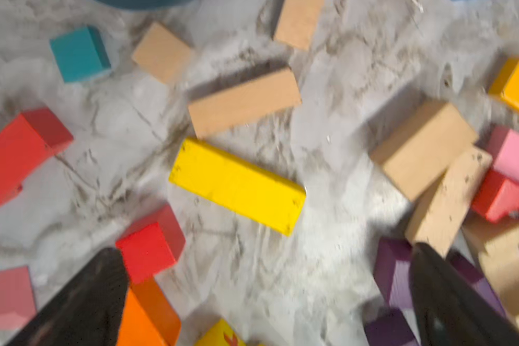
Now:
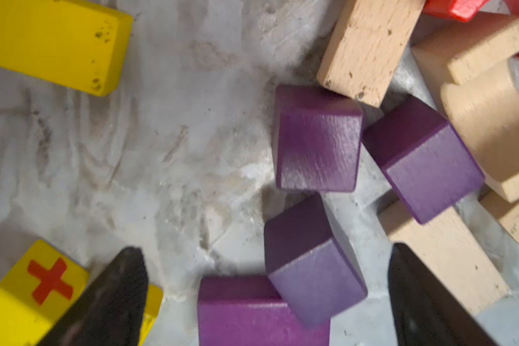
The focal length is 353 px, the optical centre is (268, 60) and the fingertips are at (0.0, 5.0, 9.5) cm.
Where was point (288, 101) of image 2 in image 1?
[393, 252]
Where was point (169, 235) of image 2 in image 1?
[302, 327]
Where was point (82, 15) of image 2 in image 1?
[287, 191]
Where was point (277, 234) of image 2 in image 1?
[376, 333]
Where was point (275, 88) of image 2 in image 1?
[378, 238]
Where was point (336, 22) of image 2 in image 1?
[418, 205]
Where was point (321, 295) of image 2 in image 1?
out of view
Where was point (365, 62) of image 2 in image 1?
[436, 233]
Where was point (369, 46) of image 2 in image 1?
[439, 224]
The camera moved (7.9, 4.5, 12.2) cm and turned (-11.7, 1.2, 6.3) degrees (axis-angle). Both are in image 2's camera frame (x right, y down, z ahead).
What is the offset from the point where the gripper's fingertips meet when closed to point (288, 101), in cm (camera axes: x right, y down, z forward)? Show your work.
In image 1: (393, 252)
Lens distortion: small
Without the rotation = (393, 252) rotated by (11.7, -1.2, -6.3) degrees = (390, 153)
Parallax in x = 390 - 288 = 102 px
Pixels from centre = 390 - 268 = 122 px
Depth = (focal length * move right - pixels from centre * move ahead) / parallax = (353 * 7.9 - 122 * 12.2) / 102 = (2788.7 - 1488.4) / 102 = 1300.3 / 102 = 12.7 cm
Right of the camera = (x - centre x) * depth / focal length = (288 - 268) * 12.7 / 353 = 0.7 cm
Down from the camera = (y - centre y) * depth / focal length = (101 - 60) * 12.7 / 353 = 1.5 cm
Offset = (right, down, depth) - fingertips = (0.7, 1.5, 12.7) - (0.0, 5.0, 9.5) = (0.7, -3.5, 3.2) cm
Between the fingers? no
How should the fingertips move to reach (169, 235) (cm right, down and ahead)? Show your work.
In image 1: (302, 327)
Lens distortion: small
Without the rotation = (302, 327) rotated by (11.7, -1.2, -6.3) degrees = (313, 223)
Parallax in x = 313 - 169 = 144 px
Pixels from centre = 313 - 268 = 45 px
Depth = (focal length * move right - pixels from centre * move ahead) / parallax = (353 * 7.9 - 45 * 12.2) / 144 = (2788.7 - 549) / 144 = 2239.7 / 144 = 15.6 cm
Right of the camera ~ -4.4 cm
Down from the camera ~ 7.2 cm
Offset = (right, down, depth) - fingertips = (-4.4, 7.2, 15.6) - (0.0, 5.0, 9.5) = (-4.4, 2.2, 6.1) cm
Between the fingers? no
